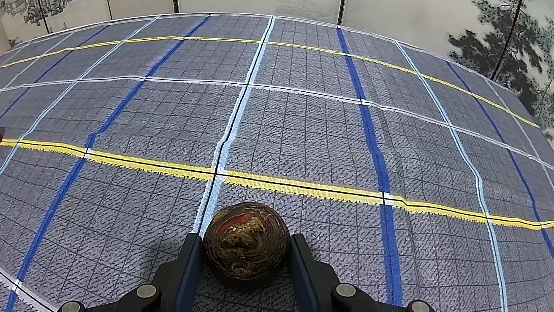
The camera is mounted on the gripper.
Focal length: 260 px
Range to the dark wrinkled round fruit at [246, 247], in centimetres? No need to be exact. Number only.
10
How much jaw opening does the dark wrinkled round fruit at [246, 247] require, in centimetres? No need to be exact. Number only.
4
